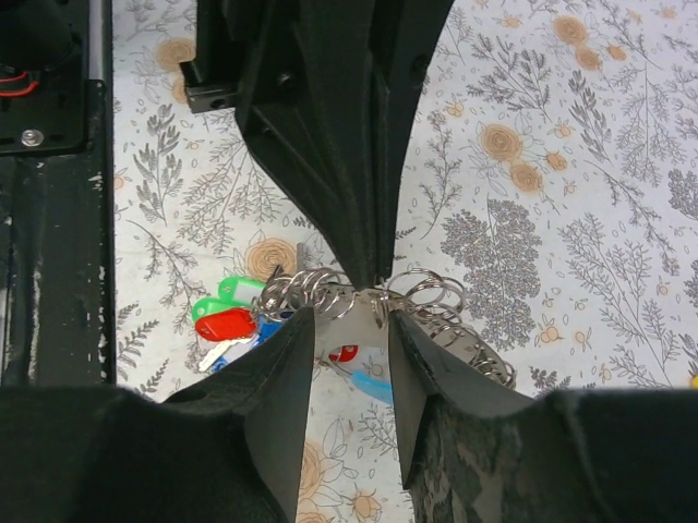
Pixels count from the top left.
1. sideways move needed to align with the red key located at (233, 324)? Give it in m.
left 0.079
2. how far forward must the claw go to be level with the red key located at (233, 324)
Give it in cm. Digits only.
7.2
